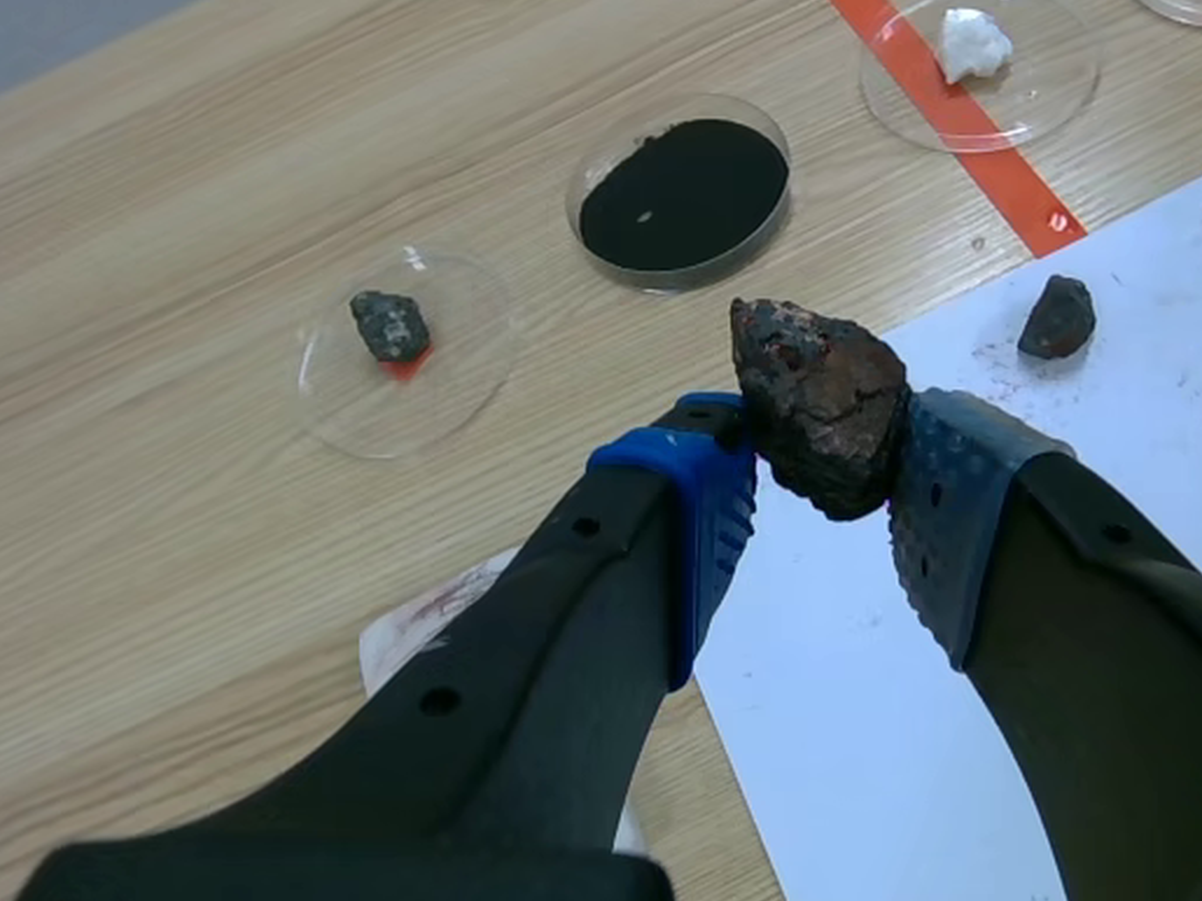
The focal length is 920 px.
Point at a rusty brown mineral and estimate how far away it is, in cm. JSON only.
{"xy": [822, 383], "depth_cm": 13.9}
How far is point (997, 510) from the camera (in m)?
0.12
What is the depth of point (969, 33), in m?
0.34
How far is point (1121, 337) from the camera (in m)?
0.29
